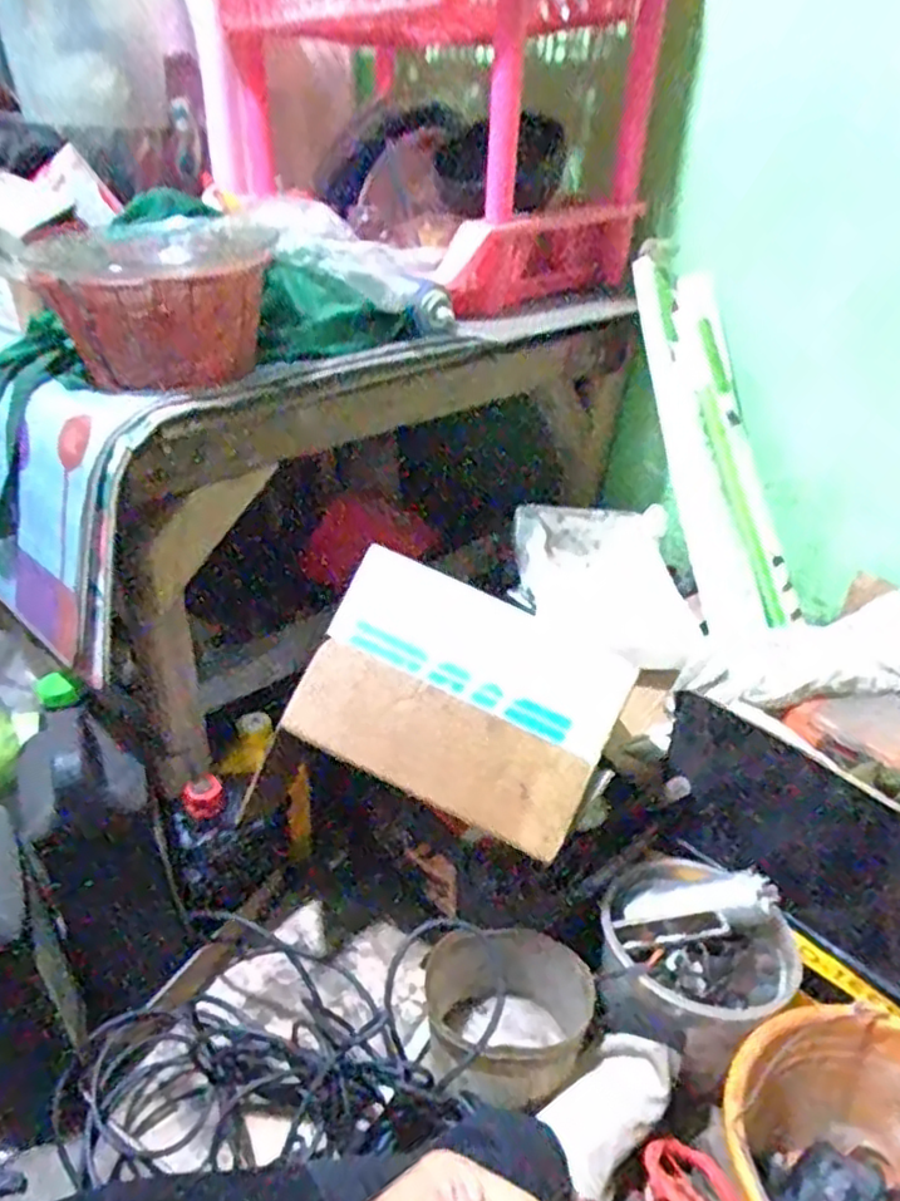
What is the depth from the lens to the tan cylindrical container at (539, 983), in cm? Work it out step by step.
Opposite edges: (510, 928), (510, 1108)
Actual size parallel to the image plane ~ 18.0 cm
Size in pixels = 1108 - 928 = 180 px
Focal length ~ 780 px
Depth = focal length * actual size / size in pixels = 780 * 18.0 / 180 = 78.0 cm
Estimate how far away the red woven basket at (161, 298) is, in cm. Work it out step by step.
Opposite edges: (23, 258), (270, 258)
Actual size parallel to the image plane ~ 22.6 cm
Size in pixels = 270 - 23 = 247 px
Depth = focal length * actual size / size in pixels = 780 * 22.6 / 247 = 71.4 cm
